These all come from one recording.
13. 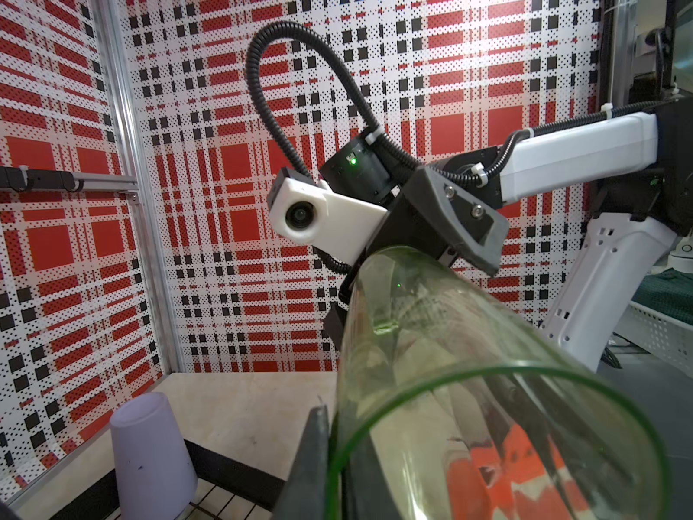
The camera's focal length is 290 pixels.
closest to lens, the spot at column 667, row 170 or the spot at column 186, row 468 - The spot at column 667, row 170
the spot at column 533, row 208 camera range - 0.644 m
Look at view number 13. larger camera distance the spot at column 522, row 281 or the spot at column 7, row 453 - The spot at column 522, row 281
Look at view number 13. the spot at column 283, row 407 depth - 0.575 m
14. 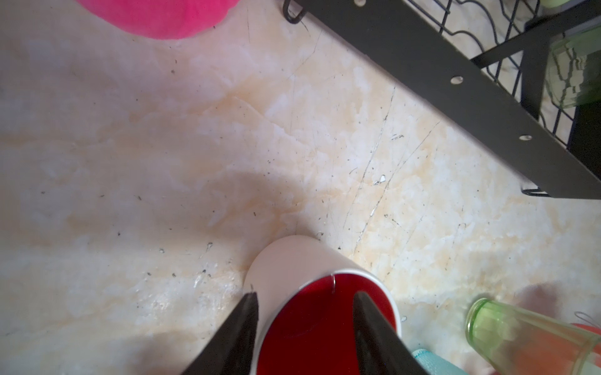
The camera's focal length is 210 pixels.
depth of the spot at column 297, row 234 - 0.182 m
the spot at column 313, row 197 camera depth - 0.186 m
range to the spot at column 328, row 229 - 0.191 m
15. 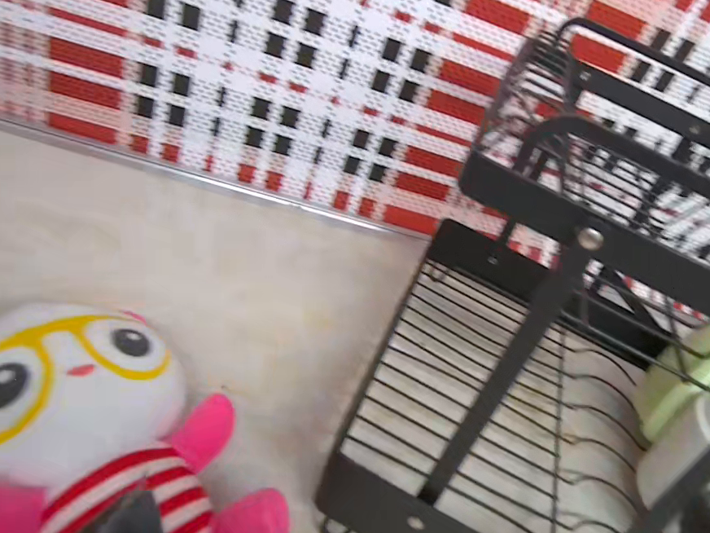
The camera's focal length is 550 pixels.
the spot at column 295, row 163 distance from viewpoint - 0.617 m
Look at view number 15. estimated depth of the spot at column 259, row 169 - 0.621 m
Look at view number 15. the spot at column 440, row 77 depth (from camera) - 0.549 m
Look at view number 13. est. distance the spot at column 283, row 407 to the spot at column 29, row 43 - 0.765 m
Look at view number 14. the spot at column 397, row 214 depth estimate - 0.217 m
